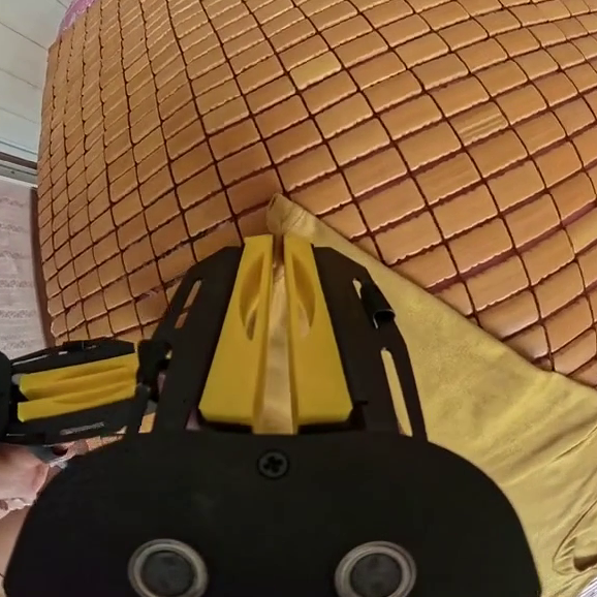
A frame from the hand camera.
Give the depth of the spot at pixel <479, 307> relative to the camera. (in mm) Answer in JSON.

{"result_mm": 120}

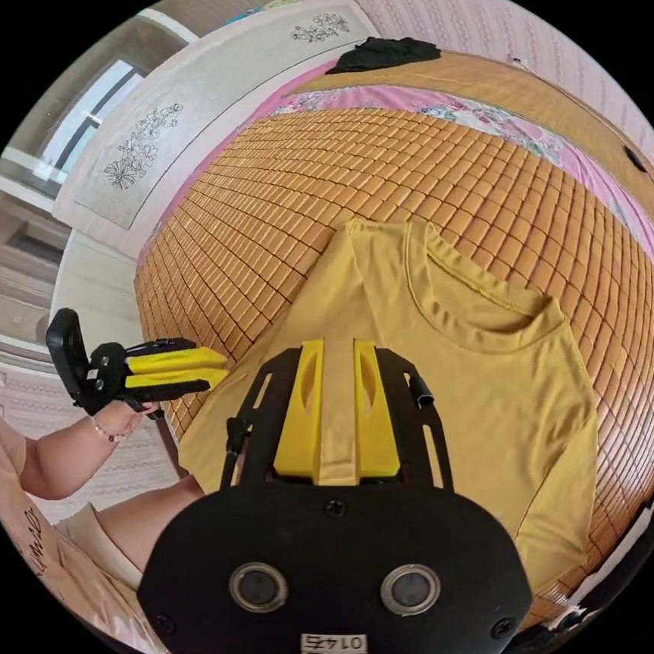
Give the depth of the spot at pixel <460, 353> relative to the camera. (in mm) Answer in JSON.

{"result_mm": 196}

